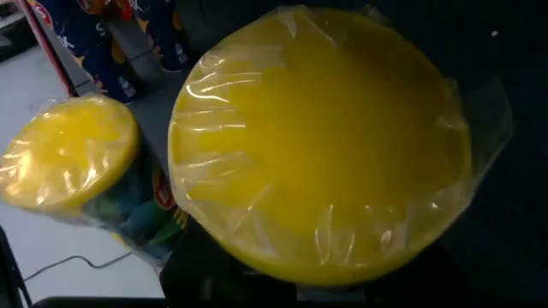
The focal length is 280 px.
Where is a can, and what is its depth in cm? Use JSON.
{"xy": [79, 26], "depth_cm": 34.9}
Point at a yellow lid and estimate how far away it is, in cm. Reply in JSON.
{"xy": [71, 152], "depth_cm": 12.7}
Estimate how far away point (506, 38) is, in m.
0.200
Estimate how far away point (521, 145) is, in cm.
23.2
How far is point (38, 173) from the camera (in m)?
0.125
